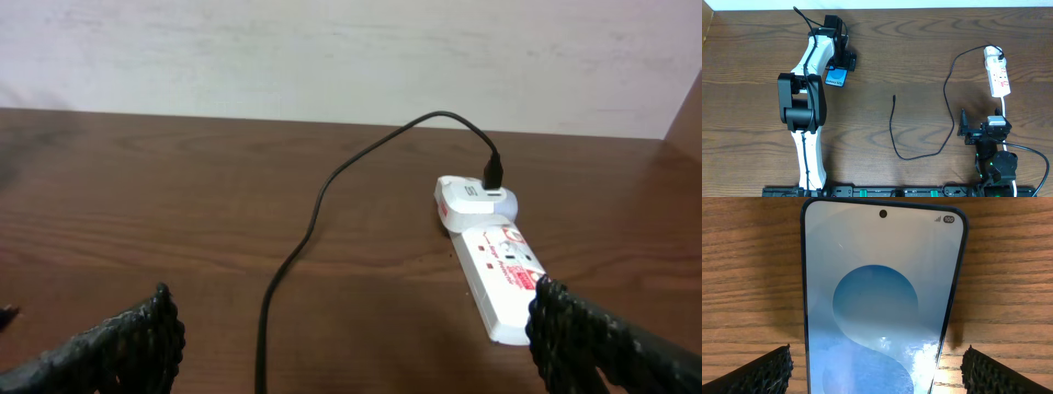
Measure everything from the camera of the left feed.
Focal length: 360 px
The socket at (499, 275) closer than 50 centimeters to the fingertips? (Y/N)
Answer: Y.
